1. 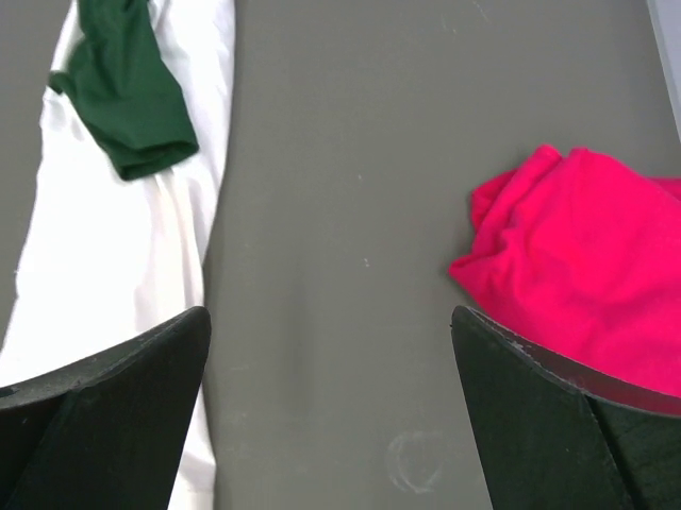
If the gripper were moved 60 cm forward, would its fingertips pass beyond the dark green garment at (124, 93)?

yes

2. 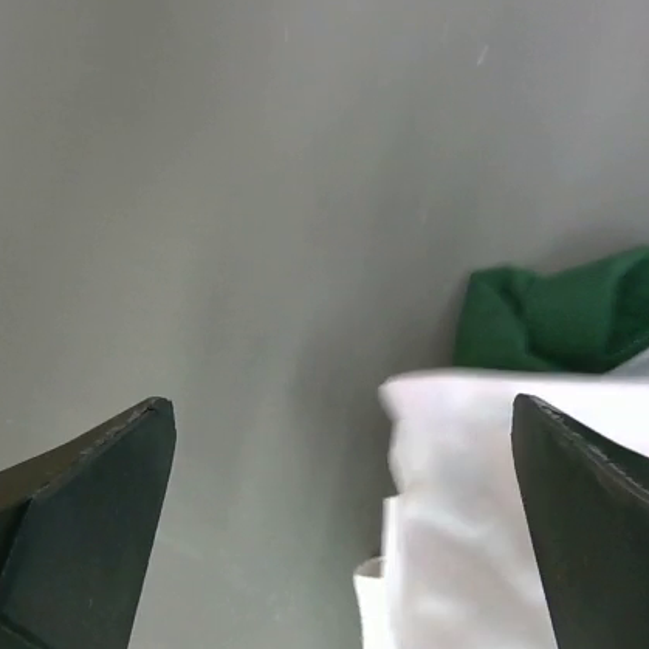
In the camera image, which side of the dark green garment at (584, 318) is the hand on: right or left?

left

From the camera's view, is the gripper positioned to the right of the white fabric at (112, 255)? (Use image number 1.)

yes

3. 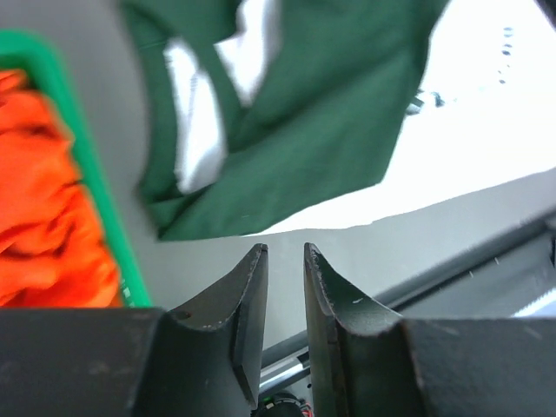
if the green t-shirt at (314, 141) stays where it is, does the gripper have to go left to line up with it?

no

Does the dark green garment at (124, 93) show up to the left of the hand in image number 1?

yes

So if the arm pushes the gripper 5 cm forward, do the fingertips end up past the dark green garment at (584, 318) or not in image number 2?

yes

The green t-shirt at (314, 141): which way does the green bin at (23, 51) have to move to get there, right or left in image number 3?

right

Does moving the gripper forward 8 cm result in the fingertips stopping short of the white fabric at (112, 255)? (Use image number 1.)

yes

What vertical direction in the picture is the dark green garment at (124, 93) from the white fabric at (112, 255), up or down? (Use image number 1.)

up

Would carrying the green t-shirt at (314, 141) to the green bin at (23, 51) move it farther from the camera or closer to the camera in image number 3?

closer

